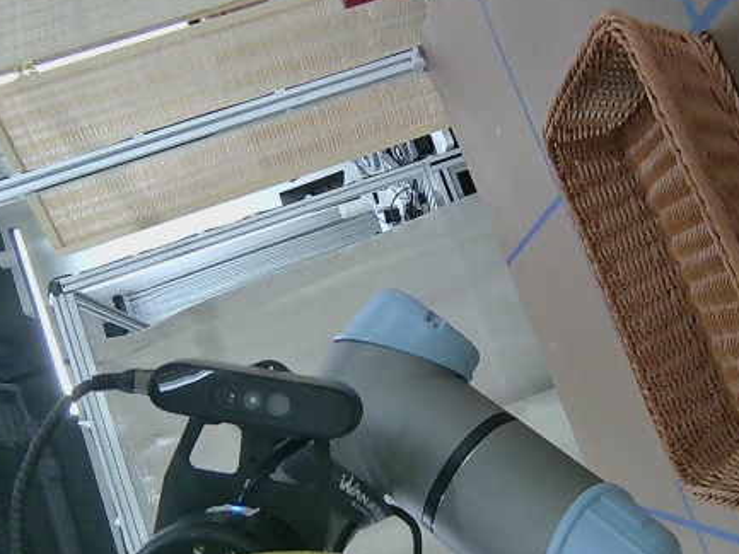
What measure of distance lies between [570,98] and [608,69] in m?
0.06

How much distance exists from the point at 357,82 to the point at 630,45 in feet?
3.02

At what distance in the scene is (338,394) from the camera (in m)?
0.32

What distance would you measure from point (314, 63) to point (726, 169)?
1.38 metres

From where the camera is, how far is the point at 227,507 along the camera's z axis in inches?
12.98

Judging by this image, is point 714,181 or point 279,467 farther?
point 714,181

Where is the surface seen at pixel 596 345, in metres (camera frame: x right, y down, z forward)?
(0.285, 0.086, 0.969)

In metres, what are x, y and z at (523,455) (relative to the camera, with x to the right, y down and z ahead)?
(0.074, 0.087, 0.375)

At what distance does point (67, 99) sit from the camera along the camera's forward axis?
173.7 centimetres

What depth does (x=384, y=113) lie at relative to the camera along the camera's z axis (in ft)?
5.90

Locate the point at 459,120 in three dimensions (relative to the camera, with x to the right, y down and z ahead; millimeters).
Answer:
(147, -254, 1267)

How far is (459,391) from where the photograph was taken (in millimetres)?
404

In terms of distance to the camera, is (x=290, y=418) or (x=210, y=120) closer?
(x=290, y=418)

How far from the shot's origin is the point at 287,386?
324mm

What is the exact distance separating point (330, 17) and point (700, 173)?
1419mm

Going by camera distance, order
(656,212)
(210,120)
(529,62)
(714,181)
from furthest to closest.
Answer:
(210,120) > (529,62) > (656,212) > (714,181)

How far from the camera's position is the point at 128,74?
1.74m

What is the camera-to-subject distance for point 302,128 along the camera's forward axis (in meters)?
1.79

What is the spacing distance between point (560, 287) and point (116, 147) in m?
0.81

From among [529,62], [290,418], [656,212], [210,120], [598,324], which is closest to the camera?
[290,418]

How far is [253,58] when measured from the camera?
1.75 m

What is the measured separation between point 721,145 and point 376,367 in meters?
0.26

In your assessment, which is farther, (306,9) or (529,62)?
(306,9)
